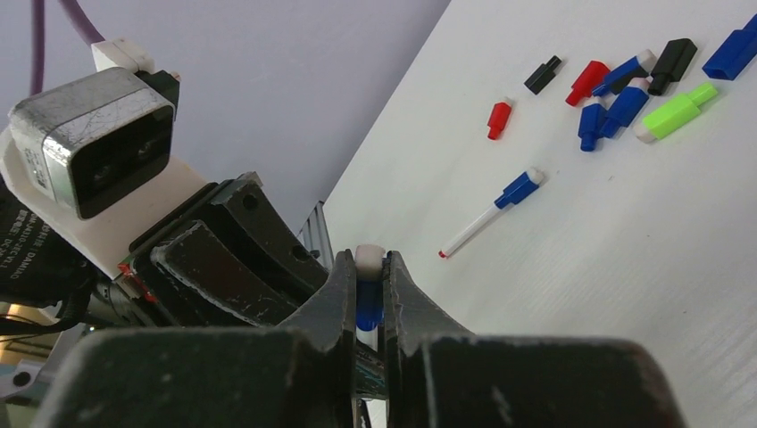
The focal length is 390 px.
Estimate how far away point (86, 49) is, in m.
0.571
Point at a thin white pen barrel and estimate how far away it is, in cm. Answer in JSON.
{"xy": [490, 213], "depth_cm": 31.8}
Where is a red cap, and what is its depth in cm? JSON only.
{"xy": [594, 71], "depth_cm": 28.1}
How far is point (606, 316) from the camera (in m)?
0.213
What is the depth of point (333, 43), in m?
0.647
